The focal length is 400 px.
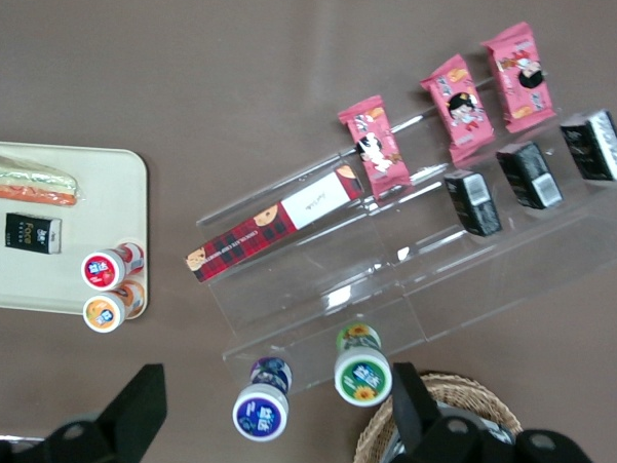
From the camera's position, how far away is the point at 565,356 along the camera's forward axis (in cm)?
60.0

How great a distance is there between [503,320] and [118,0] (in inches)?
29.01

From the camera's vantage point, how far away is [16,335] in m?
0.660

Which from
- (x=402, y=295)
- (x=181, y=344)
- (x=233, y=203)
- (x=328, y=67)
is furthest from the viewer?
(x=181, y=344)

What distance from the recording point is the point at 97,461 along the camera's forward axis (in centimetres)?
8.1

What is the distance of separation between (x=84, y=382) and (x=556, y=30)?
0.900 meters

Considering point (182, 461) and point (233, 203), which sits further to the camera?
point (182, 461)

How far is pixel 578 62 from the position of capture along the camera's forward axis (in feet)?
1.748

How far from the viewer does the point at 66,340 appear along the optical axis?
655 millimetres

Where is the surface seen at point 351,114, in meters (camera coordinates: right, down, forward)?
(0.055, -0.149, 0.505)

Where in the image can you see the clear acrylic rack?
(385, 282)

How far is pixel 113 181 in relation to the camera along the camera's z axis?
0.602m

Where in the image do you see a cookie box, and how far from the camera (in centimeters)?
(273, 224), 48.4 centimeters

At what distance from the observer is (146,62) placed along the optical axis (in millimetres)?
573

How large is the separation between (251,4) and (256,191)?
262 millimetres

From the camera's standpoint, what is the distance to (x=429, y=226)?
0.578m

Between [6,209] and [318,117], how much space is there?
1.689 ft

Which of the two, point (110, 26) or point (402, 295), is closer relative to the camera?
point (402, 295)

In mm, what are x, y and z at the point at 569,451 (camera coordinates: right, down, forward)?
(58, 49, 87)
